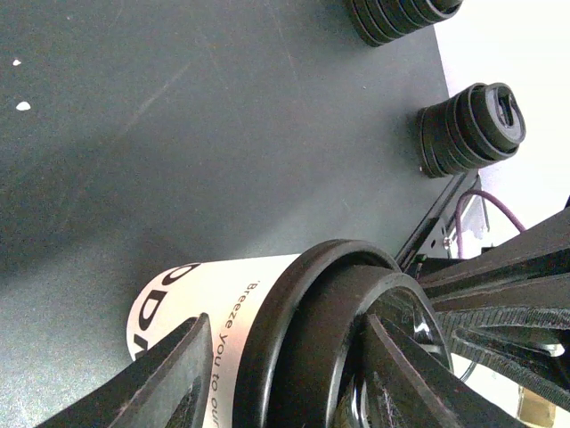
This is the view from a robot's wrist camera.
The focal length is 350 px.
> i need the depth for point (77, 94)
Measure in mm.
155 mm
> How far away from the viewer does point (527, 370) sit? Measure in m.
0.134 m
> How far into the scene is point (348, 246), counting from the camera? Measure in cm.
11.1 cm
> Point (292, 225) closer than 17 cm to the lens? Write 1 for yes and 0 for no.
0
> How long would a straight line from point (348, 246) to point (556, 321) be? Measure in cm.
7.3 cm
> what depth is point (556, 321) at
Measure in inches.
4.5 in
